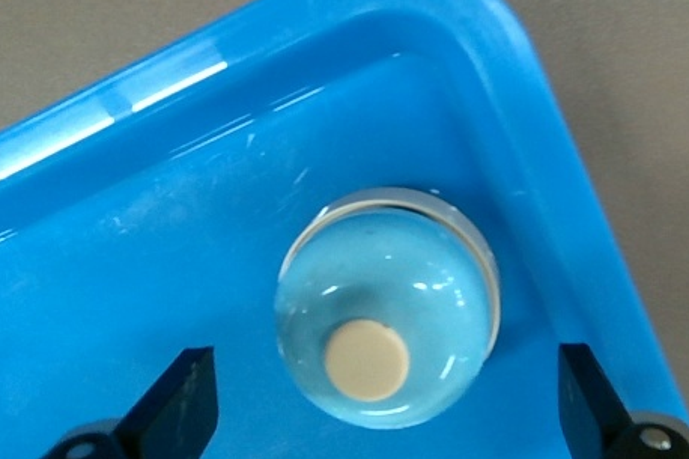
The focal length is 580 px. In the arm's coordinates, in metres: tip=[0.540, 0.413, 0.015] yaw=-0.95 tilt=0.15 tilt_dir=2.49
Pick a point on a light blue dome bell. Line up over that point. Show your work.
Light blue dome bell: pixel (388, 306)
Where the gripper would land: (386, 355)
Error right in the picture ≈ 0.005 m
Error up in the picture ≈ 0.025 m
Picture right, in the arm's axes = (cos(yaw), sin(yaw)) = (cos(-0.95), sin(-0.95)) = (0.582, -0.813)
Picture up, in the arm's axes = (-sin(yaw), cos(yaw)) = (0.813, 0.582)
Move = error right * picture right + error up * picture up = 0.005 * (0.582, -0.813) + 0.025 * (0.813, 0.582) = (0.023, 0.010) m
Goal = tip + move = (0.540, 0.413) + (0.023, 0.010) = (0.563, 0.423) m
Length of the move = sqrt(0.023^2 + 0.010^2) = 0.025 m
Lined up already (within 0.02 m)? 0.025 >= 0.02, so no
